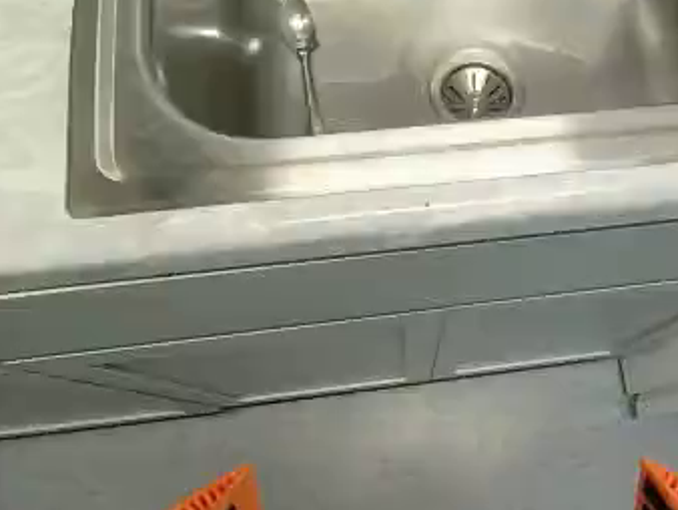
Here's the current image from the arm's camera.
Looking through the camera, point (606,408) is about 1.03 metres away.
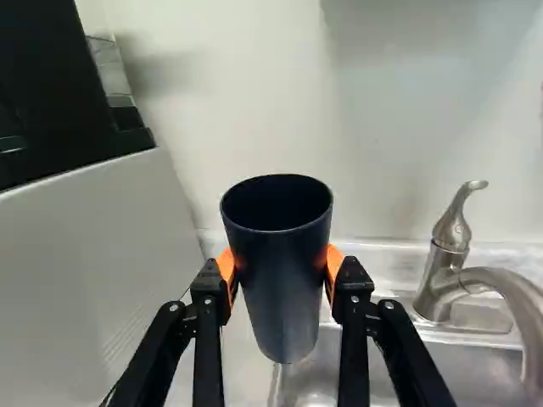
Looking through the camera, point (144,254) is about 0.34 metres away.
